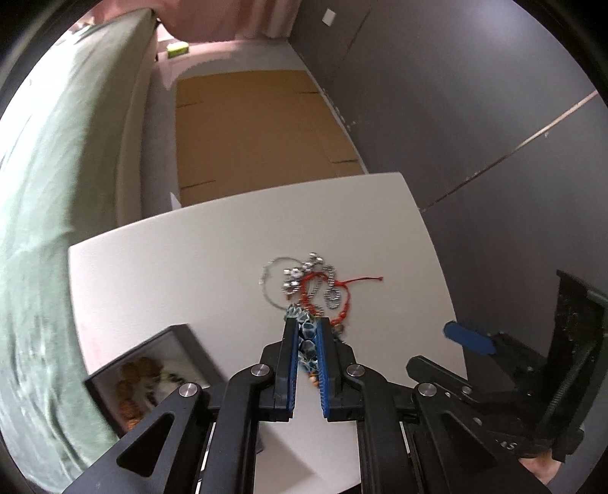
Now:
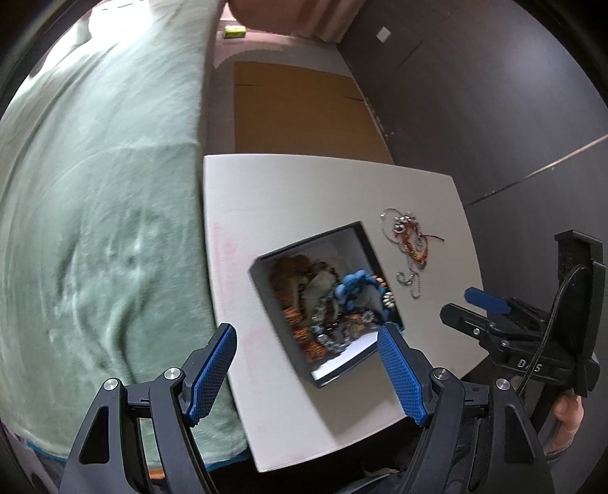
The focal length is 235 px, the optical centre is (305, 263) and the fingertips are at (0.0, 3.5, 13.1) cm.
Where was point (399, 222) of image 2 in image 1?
[290, 278]
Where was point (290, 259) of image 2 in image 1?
[132, 364]
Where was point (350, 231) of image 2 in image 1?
[172, 335]
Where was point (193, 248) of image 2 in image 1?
[75, 349]
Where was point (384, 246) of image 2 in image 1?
[266, 318]
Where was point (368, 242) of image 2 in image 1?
[195, 343]
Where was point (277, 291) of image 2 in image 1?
[125, 400]
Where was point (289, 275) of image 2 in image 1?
[134, 381]
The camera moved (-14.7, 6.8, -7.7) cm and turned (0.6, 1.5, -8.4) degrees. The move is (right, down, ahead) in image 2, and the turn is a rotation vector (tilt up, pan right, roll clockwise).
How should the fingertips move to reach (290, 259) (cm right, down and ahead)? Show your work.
Match in image 1: (132, 364)
Lens distortion: too large to triangulate
Depth ≈ 21.3 cm
Right of the camera = (x − centre x) × depth ÷ focal length = (290 − 305) × 21.3 ÷ 235 = -1.4 cm
Down from the camera = (y − centre y) × depth ÷ focal length = (259 − 263) × 21.3 ÷ 235 = -0.4 cm
From the fingertips = (right, down, depth) − fingertips = (-1.4, -0.4, 21.3) − (0.0, 3.5, 13.1) = (-1.4, -3.9, 8.2) cm
Would closing now pinch that exact spot? no
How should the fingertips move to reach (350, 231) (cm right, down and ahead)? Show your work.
Match in image 1: (172, 335)
Lens distortion: too large to triangulate
Depth ≈ 21.3 cm
Right of the camera = (x − centre x) × depth ÷ focal length = (350 − 305) × 21.3 ÷ 235 = 4.1 cm
Down from the camera = (y − centre y) × depth ÷ focal length = (231 − 263) × 21.3 ÷ 235 = -2.9 cm
From the fingertips = (right, down, depth) − fingertips = (4.1, -2.9, 21.3) − (0.0, 3.5, 13.1) = (4.1, -6.4, 8.2) cm
Would closing now pinch that exact spot? no
